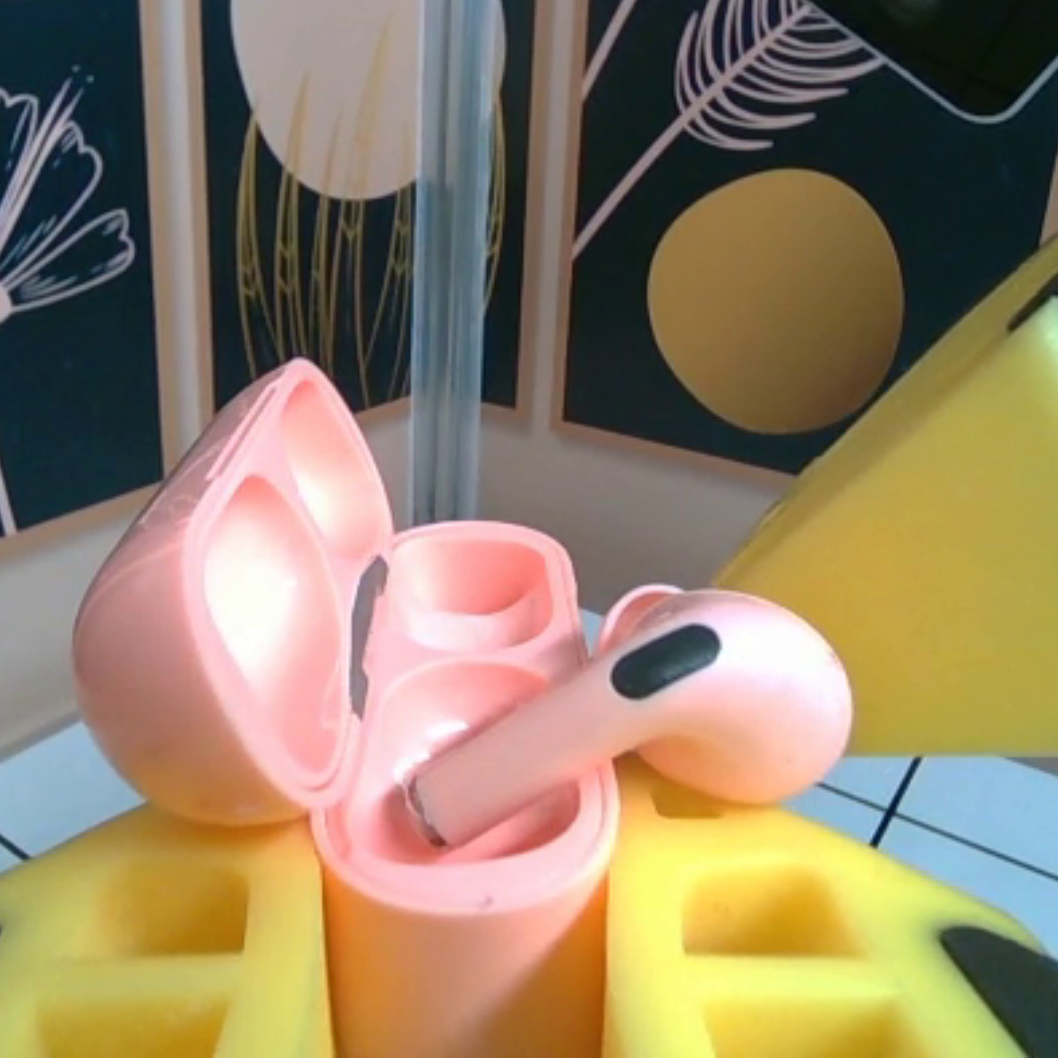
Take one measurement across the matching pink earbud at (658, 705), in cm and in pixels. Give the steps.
Physical size ≈ 2.7 cm
Edge pixels: (476, 730), (846, 680)
Size in pixels = sqrt((846 - 476)^2 + (730 - 680)^2) = 373 px
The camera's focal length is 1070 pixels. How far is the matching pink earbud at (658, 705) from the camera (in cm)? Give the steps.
Distance = focal length * physical size / size in pixels = 1070 * 2.7 / 373 = 7.7 cm
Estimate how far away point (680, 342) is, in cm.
75.9
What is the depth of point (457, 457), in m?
0.882
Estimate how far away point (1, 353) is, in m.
0.563
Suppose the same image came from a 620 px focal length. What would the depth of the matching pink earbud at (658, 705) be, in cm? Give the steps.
Distance = focal length * physical size / size in pixels = 620 * 2.7 / 373 = 4.5 cm
